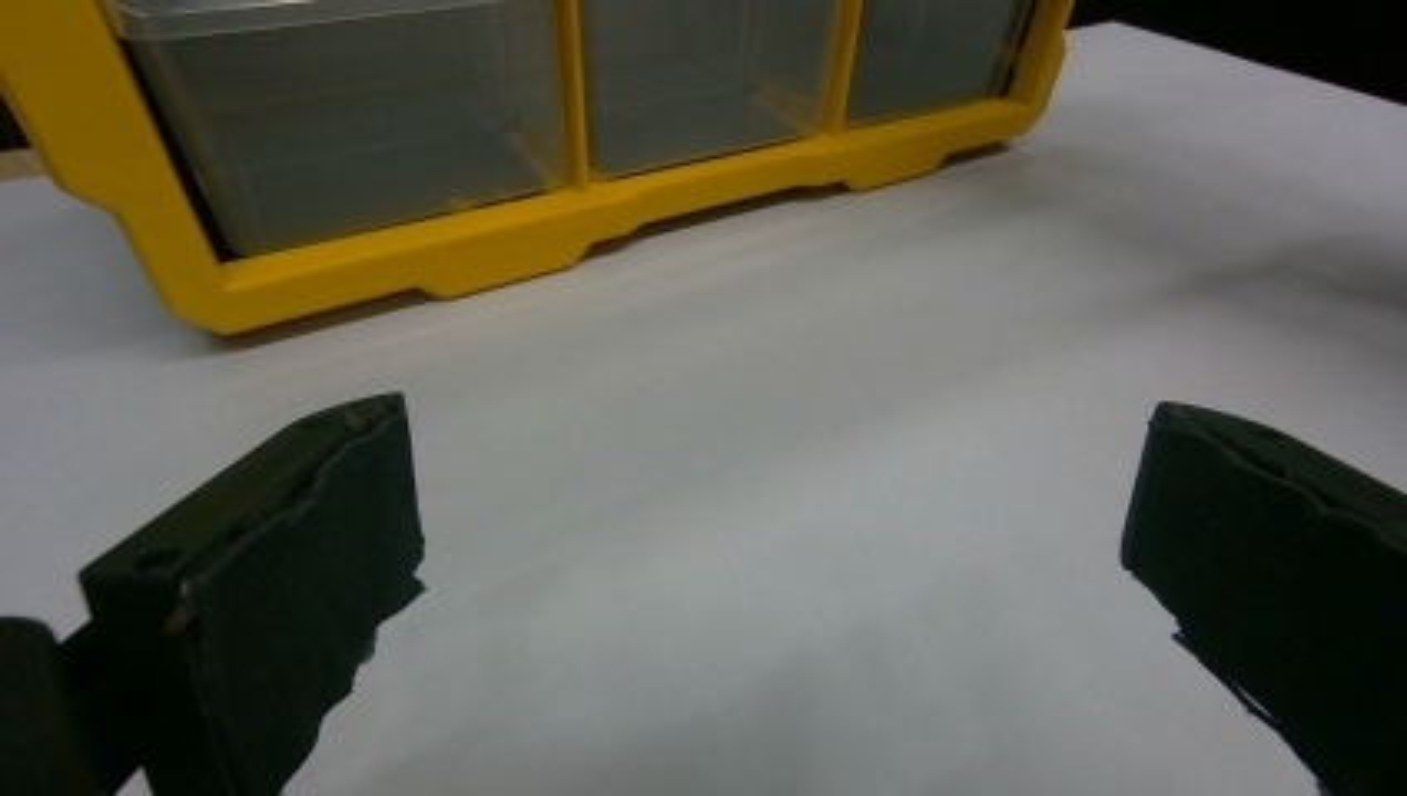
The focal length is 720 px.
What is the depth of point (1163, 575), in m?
0.08
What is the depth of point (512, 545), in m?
0.18
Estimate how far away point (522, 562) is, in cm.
17.4
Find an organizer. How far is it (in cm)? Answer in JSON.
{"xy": [499, 250], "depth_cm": 25.2}
